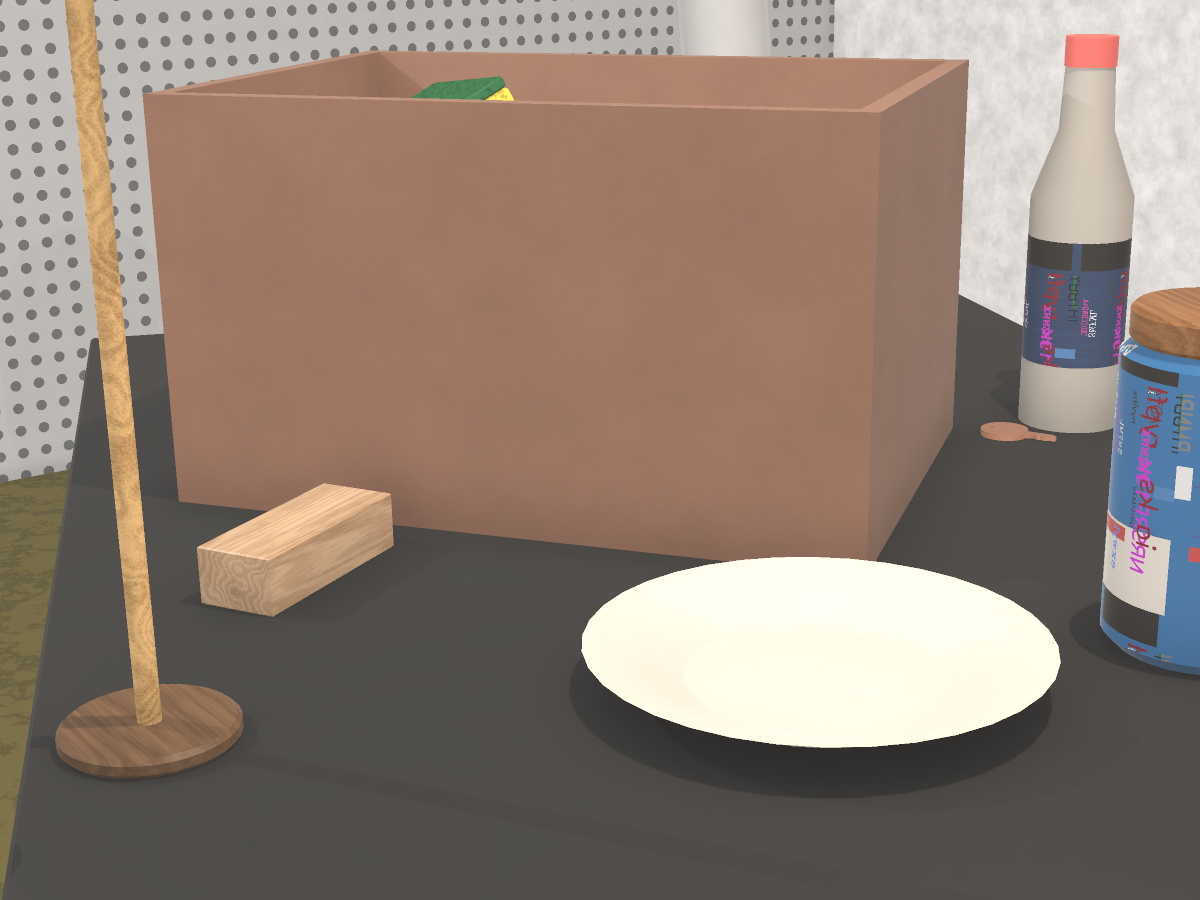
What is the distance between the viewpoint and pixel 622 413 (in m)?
0.883

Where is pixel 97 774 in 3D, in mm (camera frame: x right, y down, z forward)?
(-189, 122, 677)

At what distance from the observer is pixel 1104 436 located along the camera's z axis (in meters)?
1.077

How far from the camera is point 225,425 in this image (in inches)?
37.92

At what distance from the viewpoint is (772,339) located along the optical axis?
2.777 feet

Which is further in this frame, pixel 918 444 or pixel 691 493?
pixel 918 444

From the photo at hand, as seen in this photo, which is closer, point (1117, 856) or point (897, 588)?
point (1117, 856)

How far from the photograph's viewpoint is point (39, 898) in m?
0.598

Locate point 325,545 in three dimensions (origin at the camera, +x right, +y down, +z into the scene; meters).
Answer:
(-0.130, 0.045, 0.858)

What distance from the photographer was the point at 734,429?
86.6 centimetres

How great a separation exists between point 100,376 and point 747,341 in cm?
57.4

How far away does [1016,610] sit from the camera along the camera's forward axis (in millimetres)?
771

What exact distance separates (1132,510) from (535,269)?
0.999ft

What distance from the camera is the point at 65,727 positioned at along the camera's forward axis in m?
0.702

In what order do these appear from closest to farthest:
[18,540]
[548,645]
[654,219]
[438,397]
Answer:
[548,645], [654,219], [438,397], [18,540]

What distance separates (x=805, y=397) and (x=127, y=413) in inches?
12.87

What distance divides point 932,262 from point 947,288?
0.062m
